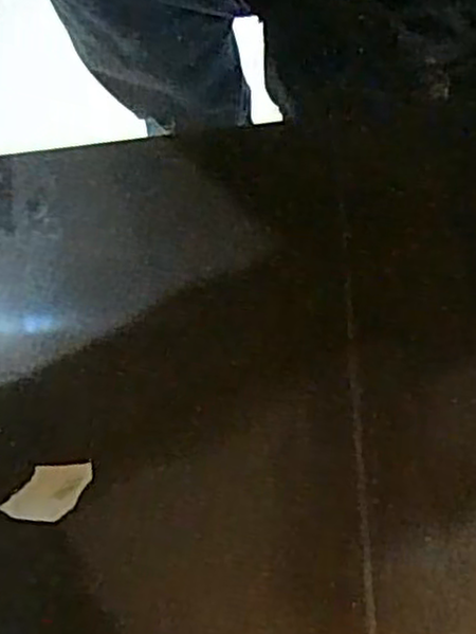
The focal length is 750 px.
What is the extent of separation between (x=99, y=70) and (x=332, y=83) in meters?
0.447

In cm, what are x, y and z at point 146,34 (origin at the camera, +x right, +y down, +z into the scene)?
(-9.1, -28.1, 73.5)

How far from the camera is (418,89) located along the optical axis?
409 millimetres

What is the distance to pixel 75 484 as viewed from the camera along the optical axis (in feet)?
1.118

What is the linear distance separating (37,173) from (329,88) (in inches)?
6.92

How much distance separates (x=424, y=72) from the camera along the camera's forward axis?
40.5 cm

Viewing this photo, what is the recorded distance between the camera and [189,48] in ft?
2.556

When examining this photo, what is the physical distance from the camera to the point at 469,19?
396mm

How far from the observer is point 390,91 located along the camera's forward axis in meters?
0.416

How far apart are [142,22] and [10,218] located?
38.2 cm

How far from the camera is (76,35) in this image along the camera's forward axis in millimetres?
760

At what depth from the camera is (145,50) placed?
2.462ft

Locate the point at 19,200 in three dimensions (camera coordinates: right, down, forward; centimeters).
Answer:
(-12.4, -6.6, 42.7)

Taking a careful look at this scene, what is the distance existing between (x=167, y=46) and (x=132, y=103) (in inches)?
4.01

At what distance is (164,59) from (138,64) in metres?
0.028

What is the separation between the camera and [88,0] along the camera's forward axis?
0.692 metres

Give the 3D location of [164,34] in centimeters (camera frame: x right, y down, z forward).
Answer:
(-7.4, -28.5, 74.6)

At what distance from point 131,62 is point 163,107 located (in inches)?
2.83
